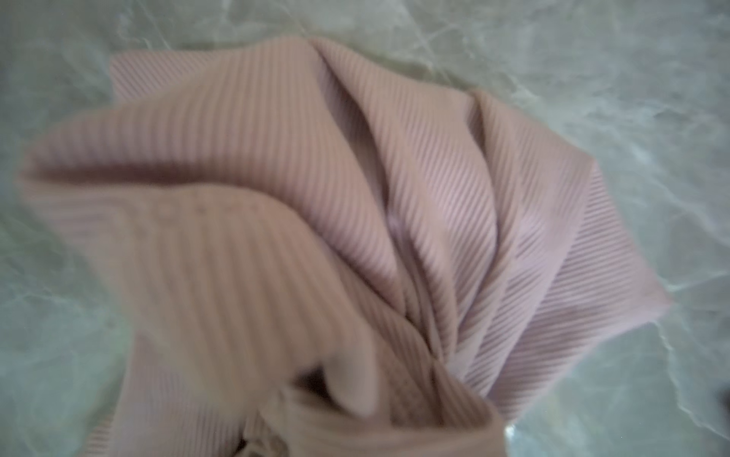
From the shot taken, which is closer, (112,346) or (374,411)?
(374,411)

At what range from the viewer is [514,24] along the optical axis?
11.3cm

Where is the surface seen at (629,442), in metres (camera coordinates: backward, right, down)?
(-0.118, 0.123, 0.093)

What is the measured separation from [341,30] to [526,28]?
0.268 feet

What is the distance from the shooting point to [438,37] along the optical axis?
112 millimetres

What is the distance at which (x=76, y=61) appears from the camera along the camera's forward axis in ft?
0.35

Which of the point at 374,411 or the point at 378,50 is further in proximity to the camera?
the point at 378,50

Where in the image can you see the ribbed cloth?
(276,217)

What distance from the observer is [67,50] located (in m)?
0.11

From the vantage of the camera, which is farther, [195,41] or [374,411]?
[195,41]

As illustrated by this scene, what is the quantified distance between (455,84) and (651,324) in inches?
5.34

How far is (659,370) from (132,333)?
23.7 centimetres

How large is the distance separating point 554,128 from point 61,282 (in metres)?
0.22

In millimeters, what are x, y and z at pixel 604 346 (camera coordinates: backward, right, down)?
(-116, 110, 52)

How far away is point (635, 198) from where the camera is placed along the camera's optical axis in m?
0.12

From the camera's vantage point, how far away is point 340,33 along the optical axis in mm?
110

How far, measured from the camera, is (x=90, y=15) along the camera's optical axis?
10.8 cm

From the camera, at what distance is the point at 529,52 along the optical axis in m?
0.11
